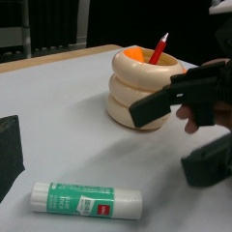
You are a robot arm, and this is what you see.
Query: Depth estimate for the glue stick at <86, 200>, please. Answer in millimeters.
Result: I'd say 178 millimeters.
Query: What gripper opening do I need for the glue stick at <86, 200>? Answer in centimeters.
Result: I'd estimate 2.5 centimeters.
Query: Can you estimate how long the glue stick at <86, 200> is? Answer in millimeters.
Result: Looks like 97 millimeters.
